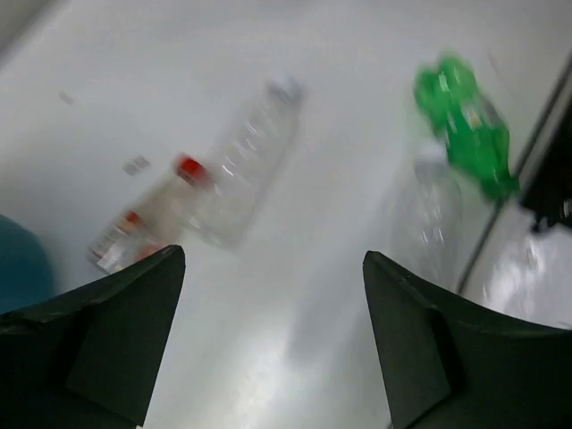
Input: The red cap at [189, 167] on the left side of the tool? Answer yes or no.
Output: Yes
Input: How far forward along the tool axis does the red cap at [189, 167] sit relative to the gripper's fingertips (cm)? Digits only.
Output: 21.1
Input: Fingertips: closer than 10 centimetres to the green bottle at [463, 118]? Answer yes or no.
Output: No
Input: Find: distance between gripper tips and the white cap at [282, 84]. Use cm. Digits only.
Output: 35.6
